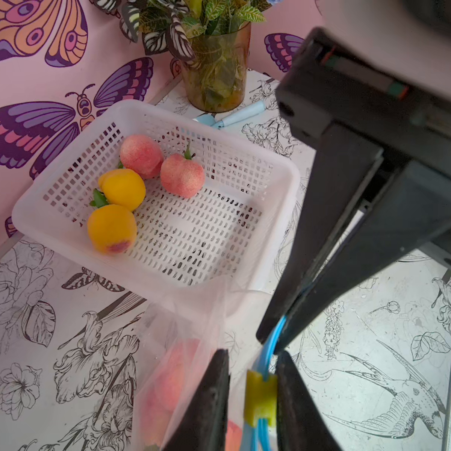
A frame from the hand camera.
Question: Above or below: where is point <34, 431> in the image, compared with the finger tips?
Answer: below

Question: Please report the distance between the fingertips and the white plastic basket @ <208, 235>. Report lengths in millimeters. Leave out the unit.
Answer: 369

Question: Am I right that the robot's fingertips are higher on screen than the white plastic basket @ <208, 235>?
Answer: no

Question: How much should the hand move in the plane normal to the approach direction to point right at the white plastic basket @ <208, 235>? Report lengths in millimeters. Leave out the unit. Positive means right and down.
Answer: [-80, 139]

